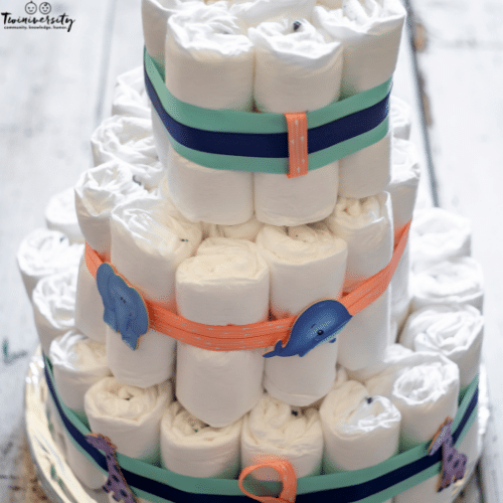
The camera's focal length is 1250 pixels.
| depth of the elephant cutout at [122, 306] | 102 centimetres |
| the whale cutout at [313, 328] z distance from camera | 100 centimetres |
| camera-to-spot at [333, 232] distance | 101 centimetres |
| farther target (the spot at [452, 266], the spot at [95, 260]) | the spot at [452, 266] |
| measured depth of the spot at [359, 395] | 109 centimetres |
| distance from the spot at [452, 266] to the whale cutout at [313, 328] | 30 centimetres |
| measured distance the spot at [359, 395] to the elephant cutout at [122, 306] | 23 centimetres |
